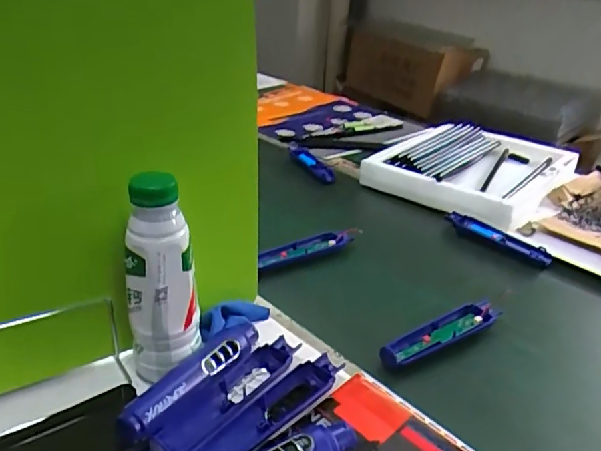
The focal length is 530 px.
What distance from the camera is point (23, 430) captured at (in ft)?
1.534

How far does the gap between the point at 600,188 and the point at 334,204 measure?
1.731 feet

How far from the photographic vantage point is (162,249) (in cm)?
45.6

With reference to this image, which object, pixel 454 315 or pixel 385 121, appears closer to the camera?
pixel 454 315

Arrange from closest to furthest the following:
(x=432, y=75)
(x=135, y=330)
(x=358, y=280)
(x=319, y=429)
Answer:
1. (x=319, y=429)
2. (x=135, y=330)
3. (x=358, y=280)
4. (x=432, y=75)

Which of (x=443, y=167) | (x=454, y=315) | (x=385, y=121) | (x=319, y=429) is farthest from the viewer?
(x=385, y=121)

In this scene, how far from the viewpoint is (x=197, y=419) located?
1.516 ft

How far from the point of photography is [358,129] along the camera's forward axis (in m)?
1.330

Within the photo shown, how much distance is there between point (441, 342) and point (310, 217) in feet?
1.380

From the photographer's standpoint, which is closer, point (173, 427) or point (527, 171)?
point (173, 427)

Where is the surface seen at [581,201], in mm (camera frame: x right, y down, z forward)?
(512, -43, 966)

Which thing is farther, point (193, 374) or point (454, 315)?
point (454, 315)

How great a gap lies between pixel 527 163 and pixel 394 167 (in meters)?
0.318

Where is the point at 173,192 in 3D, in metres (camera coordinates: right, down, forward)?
(-0.108, -0.028, 0.451)

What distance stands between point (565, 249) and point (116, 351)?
64.8 centimetres

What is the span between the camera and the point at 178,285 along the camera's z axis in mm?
471

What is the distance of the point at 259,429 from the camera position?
463 mm

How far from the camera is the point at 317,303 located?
0.720m

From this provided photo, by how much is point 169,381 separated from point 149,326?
52 millimetres

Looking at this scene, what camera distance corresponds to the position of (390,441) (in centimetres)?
45.5

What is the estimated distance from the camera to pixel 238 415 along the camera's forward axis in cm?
47.0

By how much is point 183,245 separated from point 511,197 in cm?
67.0

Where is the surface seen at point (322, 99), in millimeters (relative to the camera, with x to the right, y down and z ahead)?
(68, -395, 1662)
